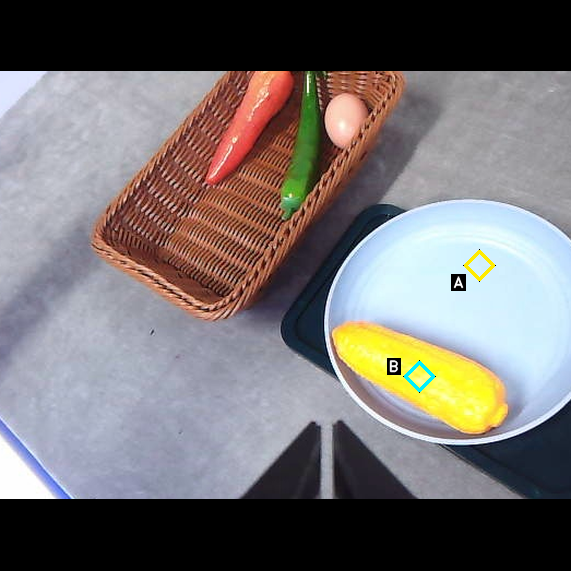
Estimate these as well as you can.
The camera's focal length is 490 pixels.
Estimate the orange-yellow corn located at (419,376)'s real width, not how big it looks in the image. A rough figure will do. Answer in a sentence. The orange-yellow corn located at (419,376) is roughly 0.04 m across.
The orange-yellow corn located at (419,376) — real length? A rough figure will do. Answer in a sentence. At its longest, the orange-yellow corn located at (419,376) measures roughly 0.14 m.
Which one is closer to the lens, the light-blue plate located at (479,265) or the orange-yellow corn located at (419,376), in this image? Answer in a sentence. Between the light-blue plate located at (479,265) and the orange-yellow corn located at (419,376), the one closer to the camera is the orange-yellow corn.
